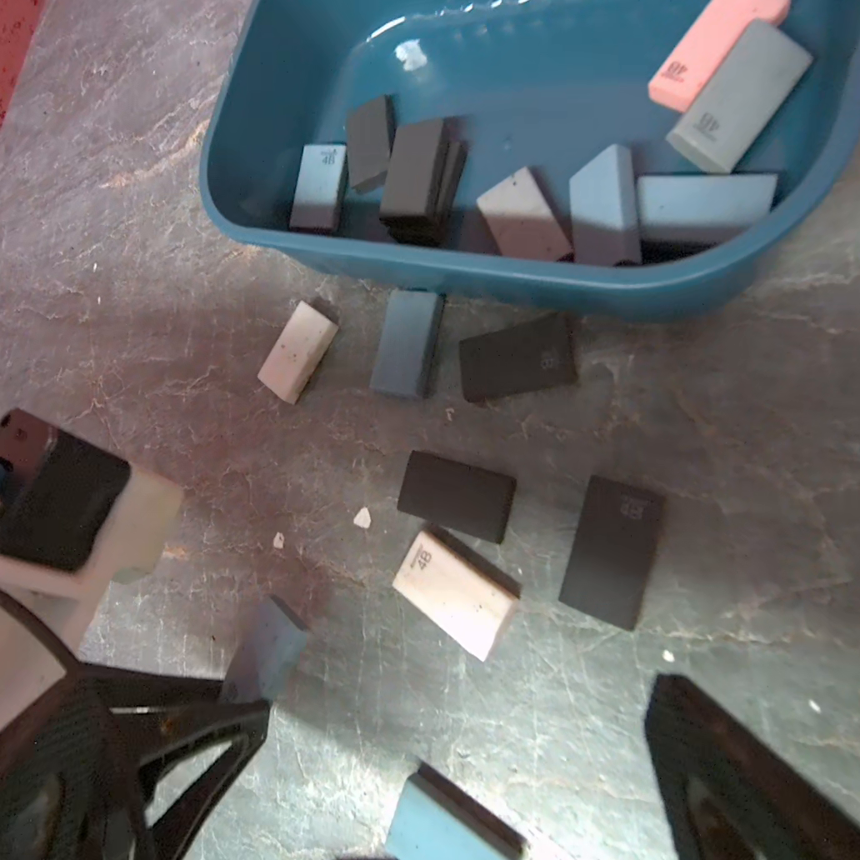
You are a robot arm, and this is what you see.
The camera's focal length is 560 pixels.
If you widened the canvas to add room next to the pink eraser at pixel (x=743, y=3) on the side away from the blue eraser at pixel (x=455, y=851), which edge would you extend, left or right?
right
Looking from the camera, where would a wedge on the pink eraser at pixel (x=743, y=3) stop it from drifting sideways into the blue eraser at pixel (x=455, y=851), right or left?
left
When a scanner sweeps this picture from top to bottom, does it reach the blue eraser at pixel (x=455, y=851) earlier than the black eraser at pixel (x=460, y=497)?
no
